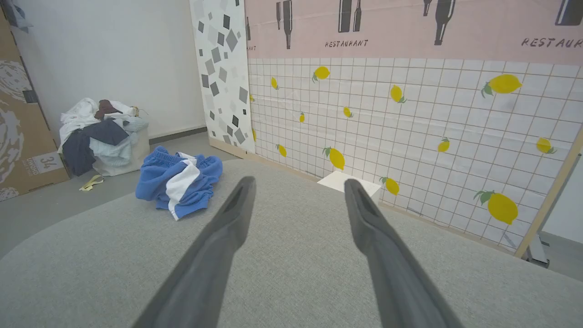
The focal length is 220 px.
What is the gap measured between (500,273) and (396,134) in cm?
60.6

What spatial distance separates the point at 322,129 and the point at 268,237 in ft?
2.509

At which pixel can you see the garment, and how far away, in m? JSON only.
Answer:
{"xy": [178, 180], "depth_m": 0.385}

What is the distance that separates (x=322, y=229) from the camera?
0.345 m

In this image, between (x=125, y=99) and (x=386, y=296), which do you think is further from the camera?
(x=125, y=99)

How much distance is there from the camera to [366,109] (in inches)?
33.90

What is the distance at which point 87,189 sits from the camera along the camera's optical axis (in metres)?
1.247

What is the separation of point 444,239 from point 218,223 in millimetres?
371

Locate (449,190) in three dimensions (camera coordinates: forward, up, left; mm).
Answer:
(752, -94, -535)

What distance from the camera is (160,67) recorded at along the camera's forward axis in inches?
68.72

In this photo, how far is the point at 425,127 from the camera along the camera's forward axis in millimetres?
748

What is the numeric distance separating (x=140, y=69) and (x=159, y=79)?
0.471ft

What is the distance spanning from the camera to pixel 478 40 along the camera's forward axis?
23.37 inches

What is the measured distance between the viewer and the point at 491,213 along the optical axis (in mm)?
689

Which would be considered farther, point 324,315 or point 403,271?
point 324,315

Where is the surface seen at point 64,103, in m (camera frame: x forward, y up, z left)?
(1.399, 0.382, 1.472)

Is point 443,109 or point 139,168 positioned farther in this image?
point 139,168

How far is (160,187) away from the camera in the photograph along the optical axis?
39.0cm
